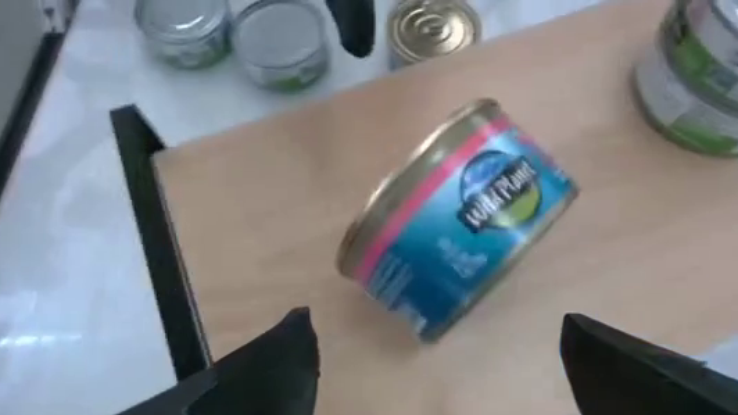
Getting the TCP in line with the tin located at (458,213) takes 0.2 inches to the right and 0.8 inches up.
Projected onto the approach axis, the distance from the fingertips to the tin located at (458,213) comes to 1.2 inches.
